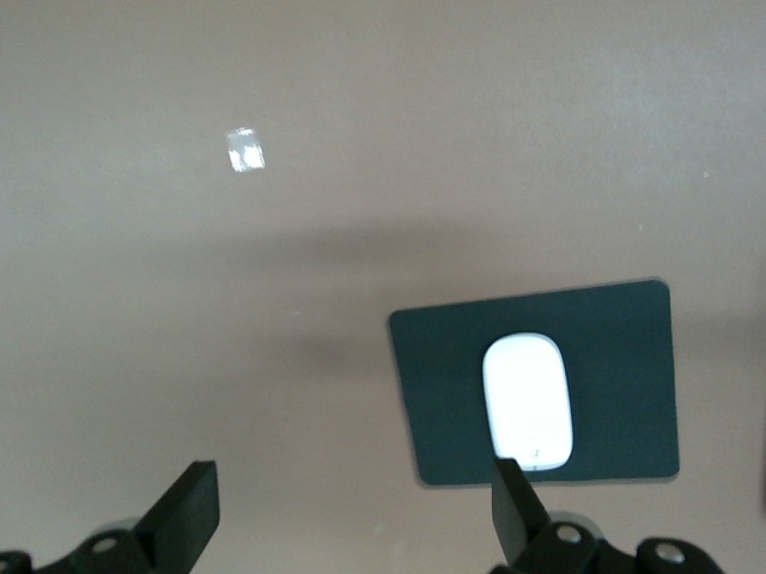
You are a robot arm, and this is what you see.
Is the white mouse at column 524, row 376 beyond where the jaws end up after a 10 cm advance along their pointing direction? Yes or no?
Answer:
yes
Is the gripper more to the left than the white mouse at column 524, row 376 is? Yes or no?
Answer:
yes
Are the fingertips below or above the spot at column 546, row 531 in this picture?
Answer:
above
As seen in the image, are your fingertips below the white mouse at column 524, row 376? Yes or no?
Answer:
yes
